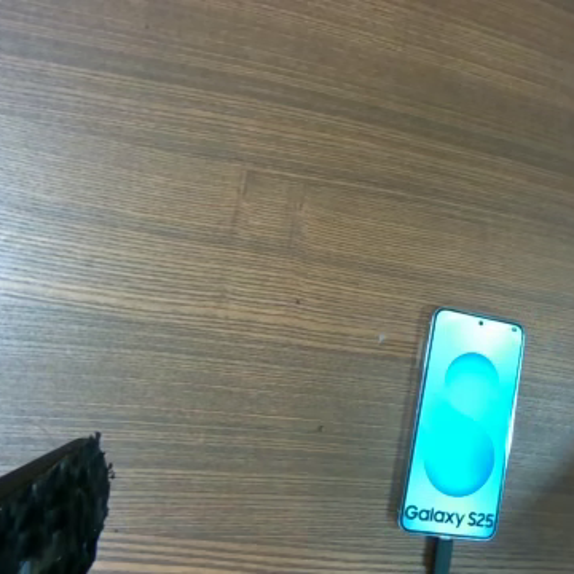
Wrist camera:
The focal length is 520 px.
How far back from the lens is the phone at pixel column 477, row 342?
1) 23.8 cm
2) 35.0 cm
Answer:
2
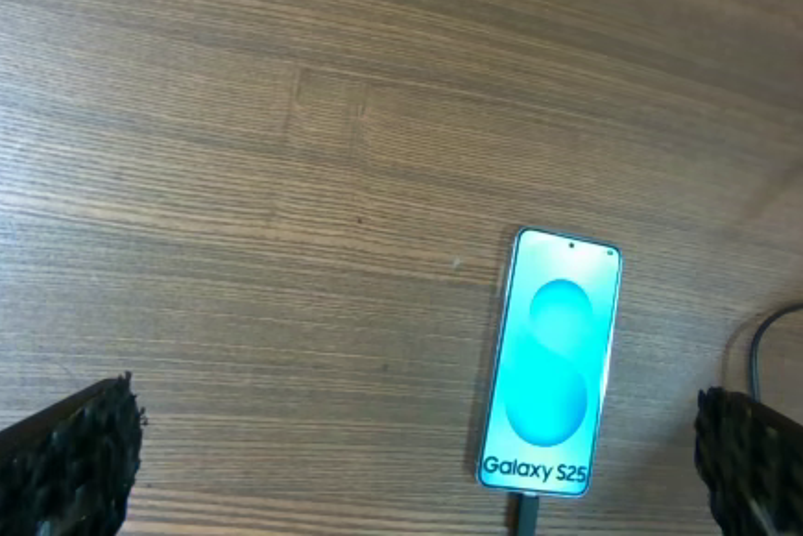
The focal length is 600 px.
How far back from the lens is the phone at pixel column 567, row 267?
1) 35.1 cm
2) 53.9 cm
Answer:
1
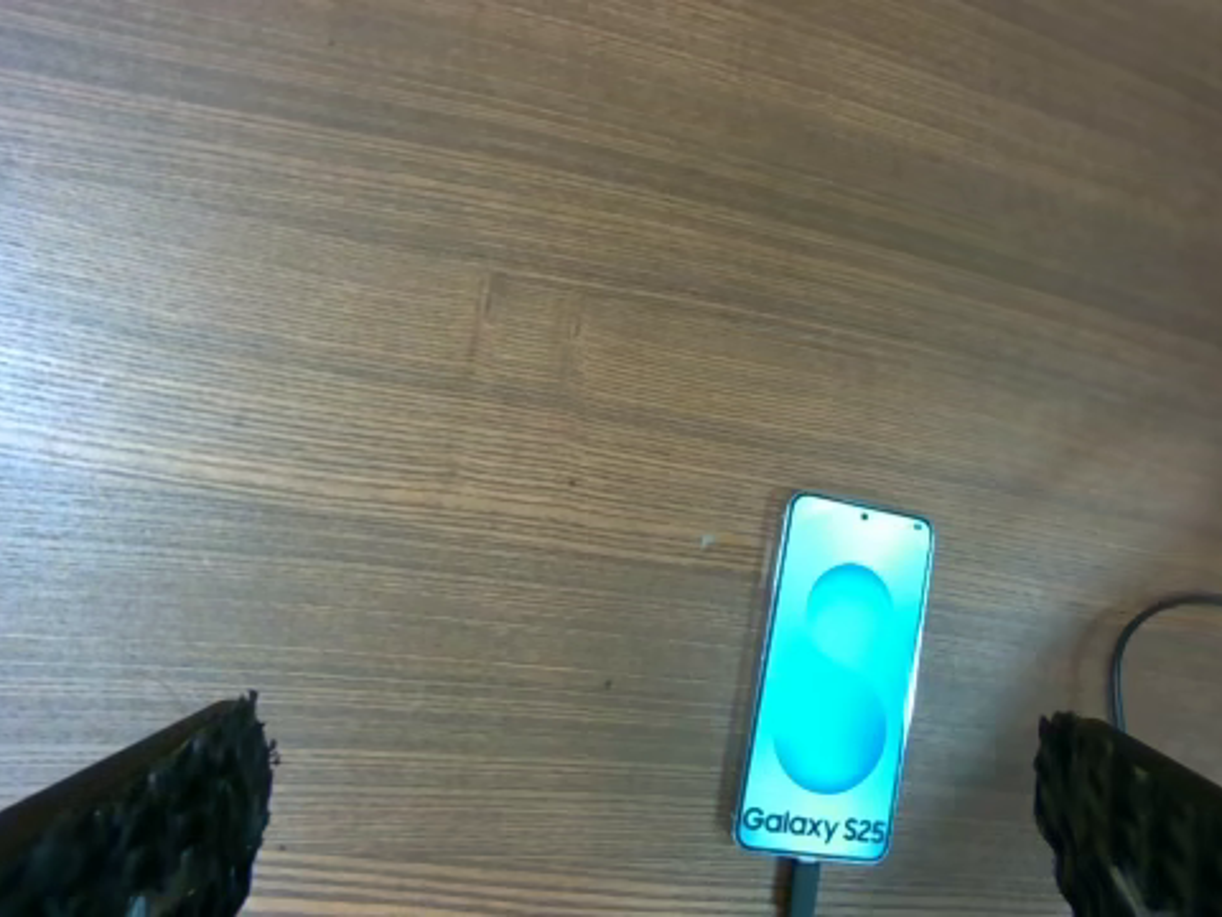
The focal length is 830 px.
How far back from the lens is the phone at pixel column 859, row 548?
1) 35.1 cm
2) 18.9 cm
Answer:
1
